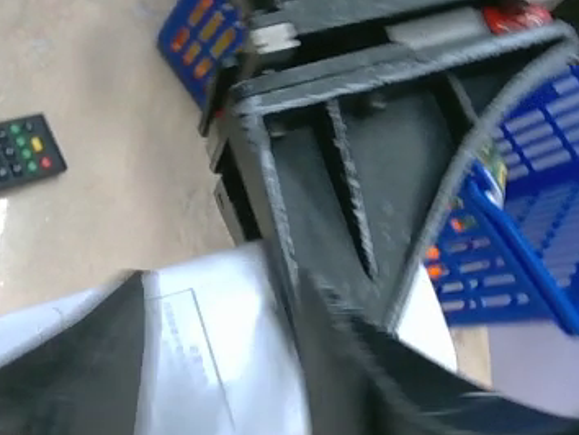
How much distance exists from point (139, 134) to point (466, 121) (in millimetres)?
379

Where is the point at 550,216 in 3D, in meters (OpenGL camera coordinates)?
(0.237, 0.001, -0.611)

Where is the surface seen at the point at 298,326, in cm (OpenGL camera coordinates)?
(0.2, -2.8, -16.5)

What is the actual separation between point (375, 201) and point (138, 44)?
0.424m

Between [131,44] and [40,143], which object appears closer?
[40,143]

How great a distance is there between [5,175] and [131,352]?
0.331m

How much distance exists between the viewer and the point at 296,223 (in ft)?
0.546

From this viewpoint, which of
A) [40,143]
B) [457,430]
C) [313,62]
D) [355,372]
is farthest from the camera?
[40,143]

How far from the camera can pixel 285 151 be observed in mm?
169

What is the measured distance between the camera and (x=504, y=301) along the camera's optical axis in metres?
0.473

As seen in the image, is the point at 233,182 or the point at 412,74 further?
the point at 233,182

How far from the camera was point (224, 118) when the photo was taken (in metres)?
0.184

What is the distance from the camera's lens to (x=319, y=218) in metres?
0.170

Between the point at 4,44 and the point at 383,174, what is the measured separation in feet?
1.286

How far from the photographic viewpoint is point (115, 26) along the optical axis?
53.3 cm

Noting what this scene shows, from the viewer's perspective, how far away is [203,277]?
169mm

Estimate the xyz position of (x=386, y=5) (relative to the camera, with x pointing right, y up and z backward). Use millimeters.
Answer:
(25, 55, -169)

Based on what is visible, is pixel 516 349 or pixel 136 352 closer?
pixel 136 352

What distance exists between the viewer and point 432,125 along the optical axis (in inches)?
7.22

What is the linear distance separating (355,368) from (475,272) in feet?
1.290

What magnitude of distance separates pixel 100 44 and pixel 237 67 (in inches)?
15.32

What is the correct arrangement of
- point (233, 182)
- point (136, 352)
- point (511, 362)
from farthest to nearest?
point (511, 362), point (233, 182), point (136, 352)

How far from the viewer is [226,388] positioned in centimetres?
16.3
